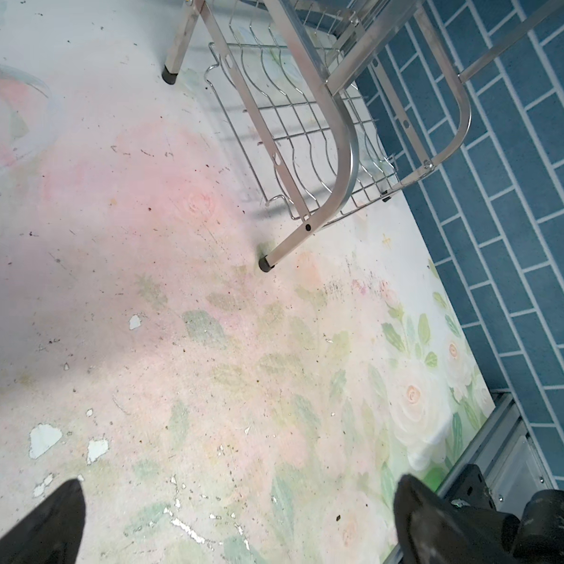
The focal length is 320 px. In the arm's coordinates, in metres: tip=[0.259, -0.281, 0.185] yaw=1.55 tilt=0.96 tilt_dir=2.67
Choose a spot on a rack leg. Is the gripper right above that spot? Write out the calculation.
Rack leg: pixel (191, 20)
Spot straight below the gripper: (116, 451)
Error right in the image ≈ 0.008 m
Error up in the image ≈ 0.353 m
Image right, in the arm's axes = (cos(yaw), sin(yaw)) = (cos(1.55), sin(1.55)) = (0.021, 1.000)
Image up, in the arm's axes = (-sin(yaw), cos(yaw)) = (-1.000, 0.021)
Move = error right * image right + error up * image up = 0.008 * (0.021, 1.000) + 0.353 * (-1.000, 0.021) = (-0.353, 0.015) m
New position = tip + move = (0.259, -0.281) + (-0.353, 0.015) = (-0.094, -0.266) m
Length of the move = sqrt((-0.353)^2 + 0.015^2) = 0.353 m
Lined up (within 0.02 m)? 0.353 >= 0.02, so no
